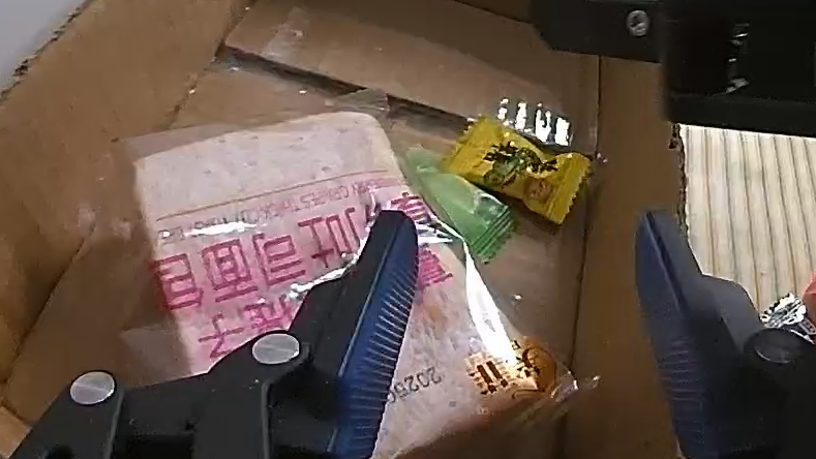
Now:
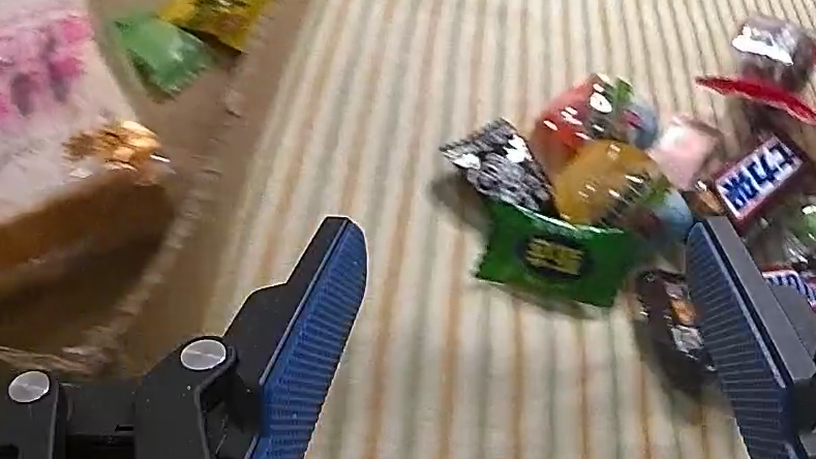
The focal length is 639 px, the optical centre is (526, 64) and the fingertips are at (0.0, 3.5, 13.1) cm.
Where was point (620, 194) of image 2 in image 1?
out of view
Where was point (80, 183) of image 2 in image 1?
[478, 411]
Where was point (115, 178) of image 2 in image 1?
[517, 402]
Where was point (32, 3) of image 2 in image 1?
[333, 164]
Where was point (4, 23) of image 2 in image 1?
[301, 189]
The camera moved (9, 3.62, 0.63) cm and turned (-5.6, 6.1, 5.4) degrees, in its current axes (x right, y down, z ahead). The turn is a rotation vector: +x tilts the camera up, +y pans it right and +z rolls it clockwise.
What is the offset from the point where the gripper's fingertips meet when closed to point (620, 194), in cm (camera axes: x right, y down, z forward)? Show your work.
Match in image 1: out of view, so can't triangulate
Depth by eye ~ 20.0 cm
Right of the camera = (x - centre x) * depth / focal length = (620 - 526) * 20.0 / 639 = 2.9 cm
Down from the camera = (y - centre y) * depth / focal length = (194 - 64) * 20.0 / 639 = 4.1 cm
Offset = (right, down, depth) - fingertips = (2.9, 4.1, 20.0) - (0.0, 3.5, 13.1) = (2.9, 0.6, 6.9) cm
Between the fingers? no
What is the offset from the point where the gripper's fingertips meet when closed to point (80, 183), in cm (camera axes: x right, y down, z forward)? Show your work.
Match in image 1: (478, 411)
Lens distortion: too large to triangulate
Depth by eye ~ 12.3 cm
Right of the camera ~ -10.6 cm
Down from the camera ~ 2.8 cm
Offset = (right, down, depth) - fingertips = (-10.6, 2.8, 12.3) - (0.0, 3.5, 13.1) = (-10.6, -0.7, -0.8) cm
Between the fingers? no
